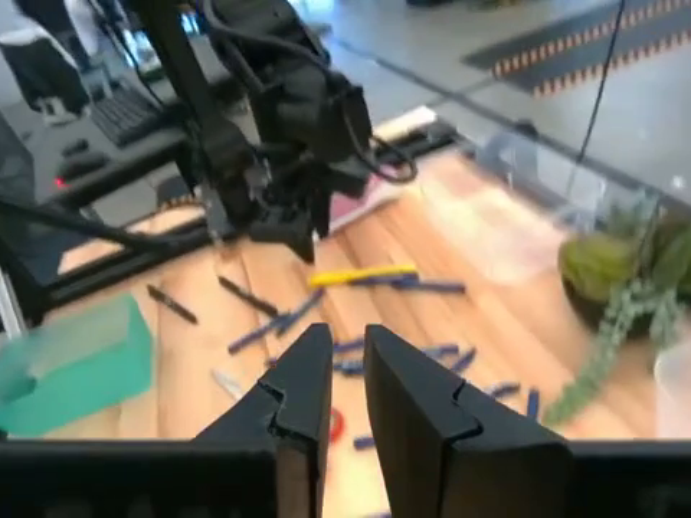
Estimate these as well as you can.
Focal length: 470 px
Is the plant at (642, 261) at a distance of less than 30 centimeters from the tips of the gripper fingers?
no
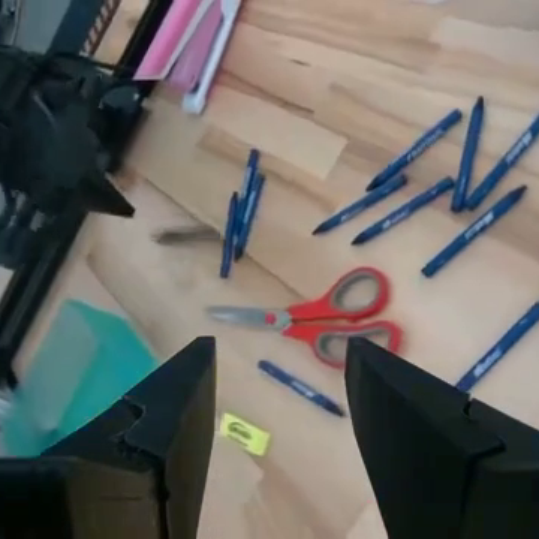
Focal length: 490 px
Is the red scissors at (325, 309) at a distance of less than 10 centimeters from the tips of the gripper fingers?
no
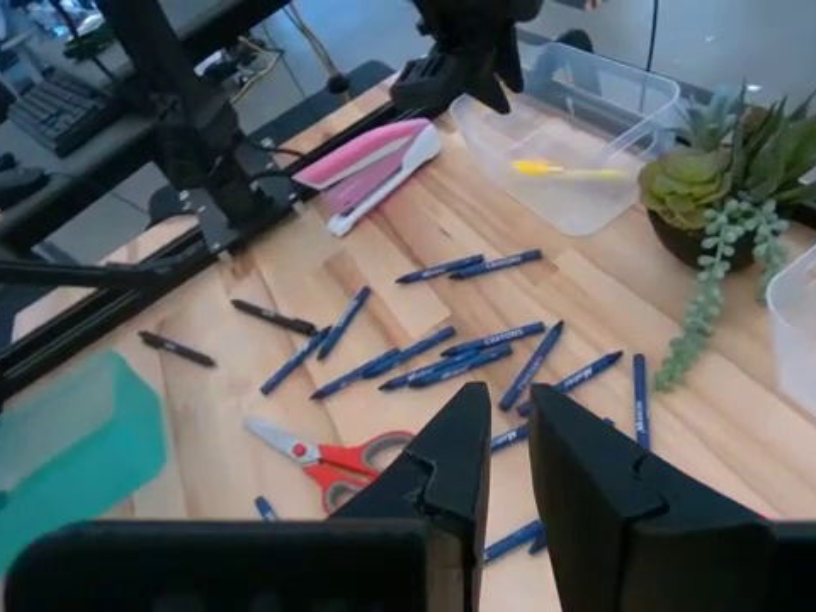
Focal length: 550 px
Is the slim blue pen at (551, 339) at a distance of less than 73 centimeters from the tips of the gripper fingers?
yes
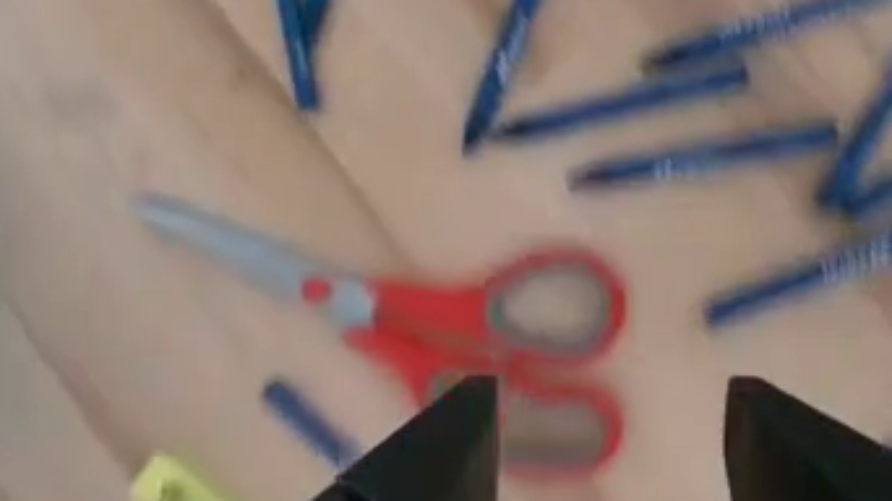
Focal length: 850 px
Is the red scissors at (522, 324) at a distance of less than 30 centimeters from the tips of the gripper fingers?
yes
